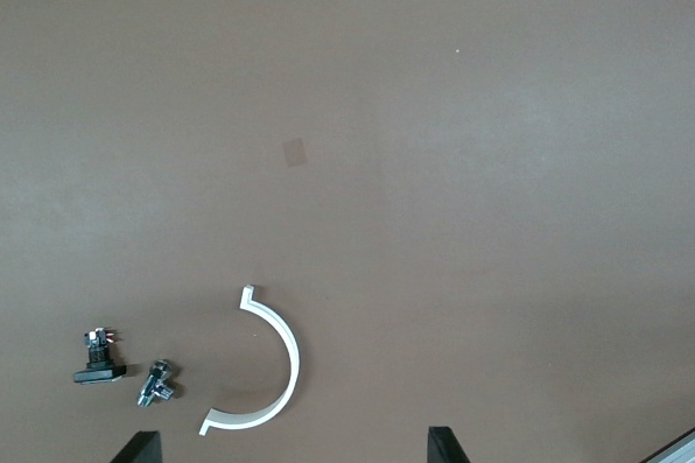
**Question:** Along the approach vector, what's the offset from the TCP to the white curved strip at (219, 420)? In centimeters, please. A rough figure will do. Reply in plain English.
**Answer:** In the pointing direction, the distance still to close between the jaws and the white curved strip at (219, 420) is 38cm.

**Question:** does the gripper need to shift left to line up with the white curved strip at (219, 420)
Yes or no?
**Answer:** yes

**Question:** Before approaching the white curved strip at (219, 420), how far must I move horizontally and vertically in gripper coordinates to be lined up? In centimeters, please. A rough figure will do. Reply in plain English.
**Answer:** To center the white curved strip at (219, 420) on the tool axis, the gripper moves 12cm left and 16cm down.

